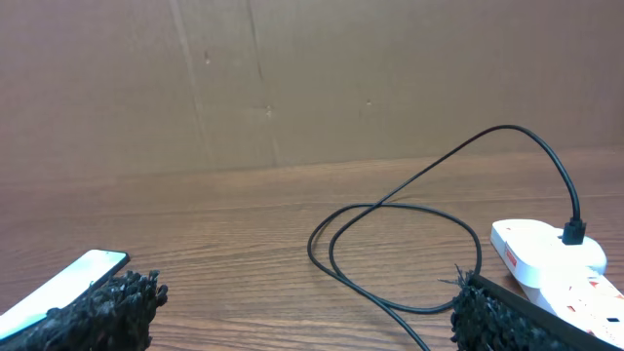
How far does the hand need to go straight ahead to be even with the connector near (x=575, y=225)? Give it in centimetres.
16.6
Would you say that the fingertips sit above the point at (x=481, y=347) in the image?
yes
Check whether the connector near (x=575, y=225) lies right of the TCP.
yes
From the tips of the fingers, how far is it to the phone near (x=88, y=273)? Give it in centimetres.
42.2
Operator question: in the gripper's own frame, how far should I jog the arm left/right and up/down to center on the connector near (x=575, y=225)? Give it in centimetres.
right 23.8, then down 8.7
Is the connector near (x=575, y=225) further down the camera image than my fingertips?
no
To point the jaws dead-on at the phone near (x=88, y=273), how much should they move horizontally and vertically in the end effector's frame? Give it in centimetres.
left 28.2, then down 20.8
